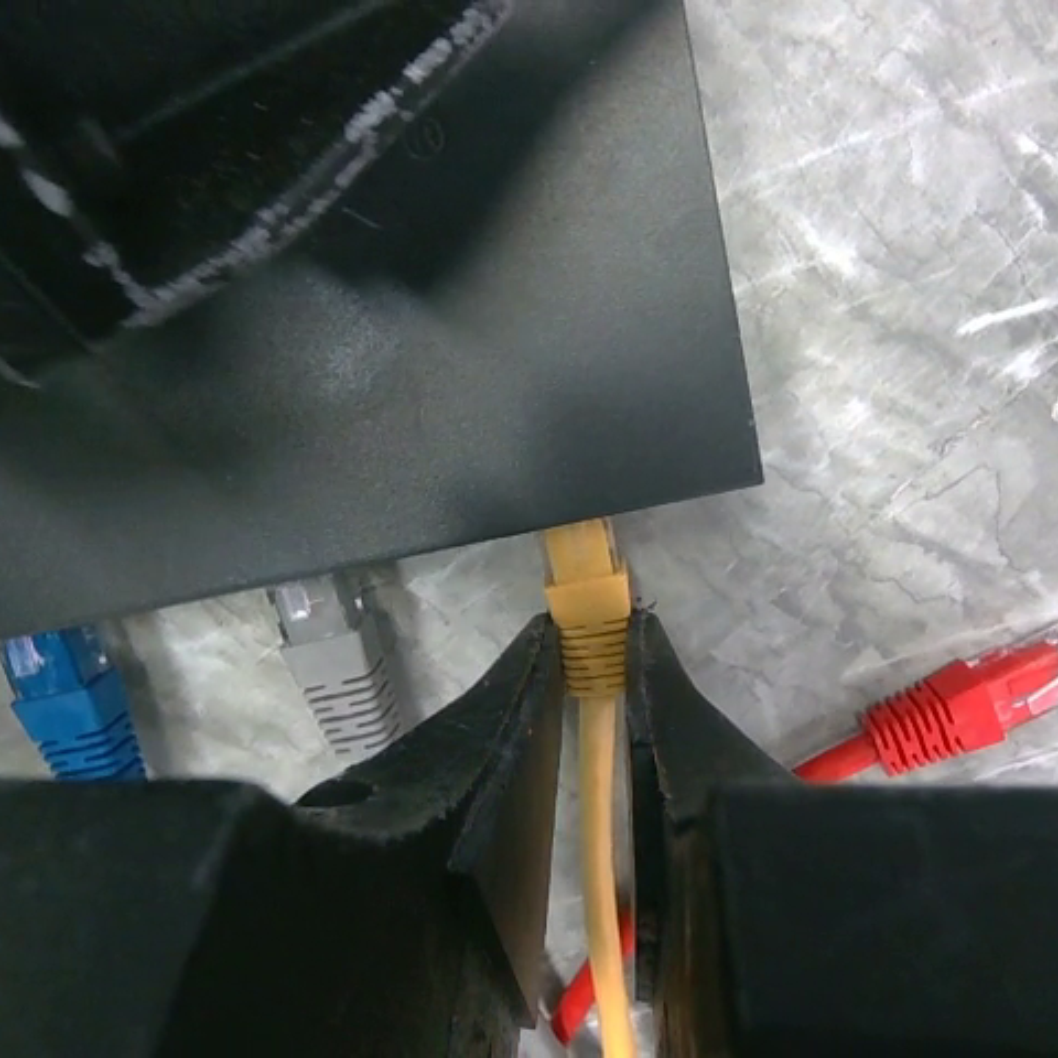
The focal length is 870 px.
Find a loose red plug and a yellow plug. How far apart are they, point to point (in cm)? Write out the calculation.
Loose red plug: at (979, 684), depth ~ 15.0 cm
Yellow plug: at (589, 591), depth ~ 14.2 cm
Offset in the image plane ~ 6.9 cm
Depth offset = 15.0 - 14.2 = 0.8 cm
Total distance = sqrt(offset in the image plane**2 + depth offset**2) = sqrt(6.9**2 + 0.8**2) = 6.9 cm
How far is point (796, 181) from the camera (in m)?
0.137
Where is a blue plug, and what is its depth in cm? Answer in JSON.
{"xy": [69, 695], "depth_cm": 13.5}
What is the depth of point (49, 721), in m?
0.136
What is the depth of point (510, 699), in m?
0.102
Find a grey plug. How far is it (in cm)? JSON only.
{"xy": [338, 651], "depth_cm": 13.6}
